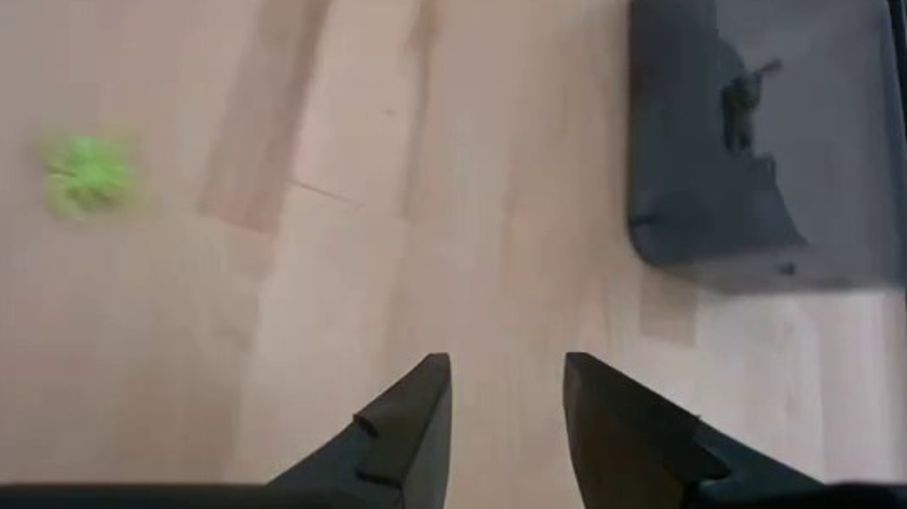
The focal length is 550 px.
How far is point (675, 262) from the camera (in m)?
0.280
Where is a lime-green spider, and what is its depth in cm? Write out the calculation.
Location: (88, 186)
Endpoints: (84, 137), (92, 211)
Span in the image = √((92 − 84)² + (211 − 137)²) = 74 px
Physical span ≈ 2.3 cm
Distance from the camera = focal length × physical span ÷ span in the image = 550 × 2.3 ÷ 74 = 17.1 cm
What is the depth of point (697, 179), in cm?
25.4
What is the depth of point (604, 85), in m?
0.303
